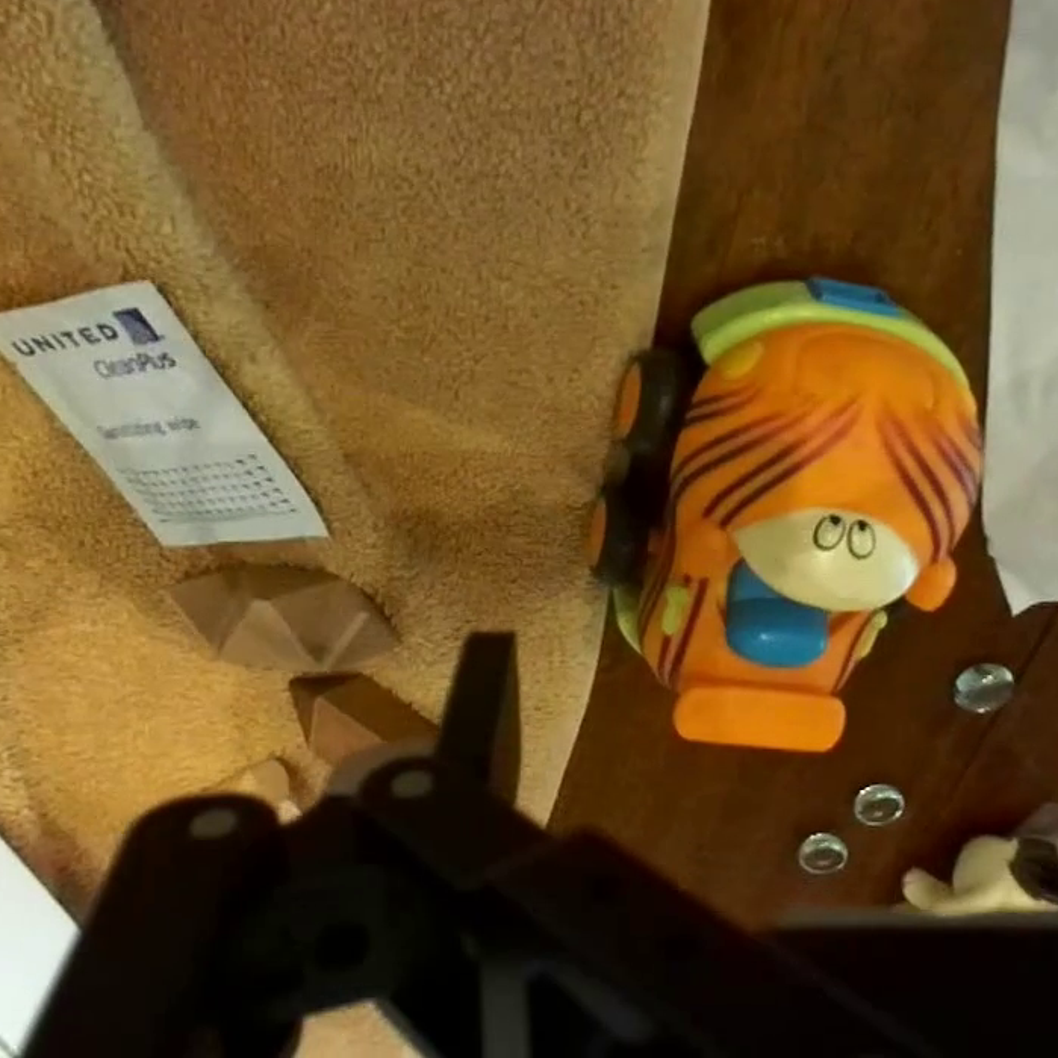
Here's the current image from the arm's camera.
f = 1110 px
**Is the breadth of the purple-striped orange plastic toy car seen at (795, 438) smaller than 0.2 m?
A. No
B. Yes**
B

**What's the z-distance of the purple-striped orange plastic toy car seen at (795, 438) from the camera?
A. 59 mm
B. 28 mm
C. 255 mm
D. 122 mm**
C

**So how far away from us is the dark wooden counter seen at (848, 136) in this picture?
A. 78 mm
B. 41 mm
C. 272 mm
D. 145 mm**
C

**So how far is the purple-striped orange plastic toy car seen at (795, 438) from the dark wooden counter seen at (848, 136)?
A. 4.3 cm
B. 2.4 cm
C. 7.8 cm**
C

